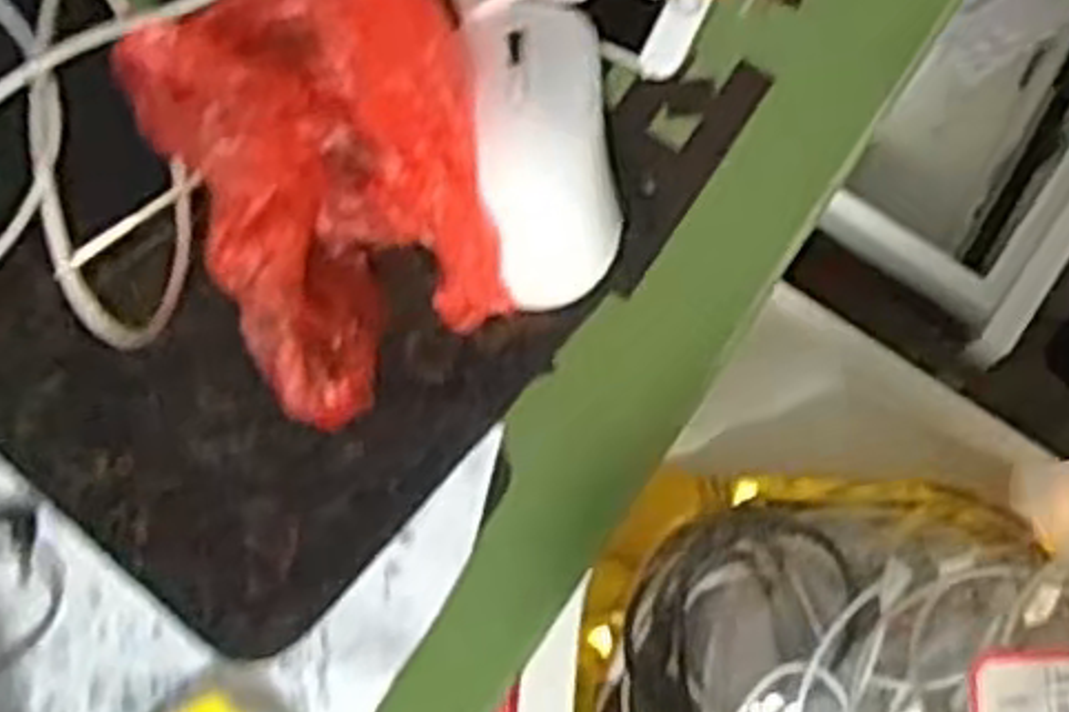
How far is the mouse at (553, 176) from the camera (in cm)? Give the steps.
Opposite edges: (526, 0), (567, 310)
True span ≈ 11.7 cm
Span in the image = √((567 − 526)² + (310 − 0)²) = 313 px
Focal length ≈ 1360 px
Depth = focal length × true span ÷ span in the image = 1360 × 11.7 ÷ 313 = 50.8 cm
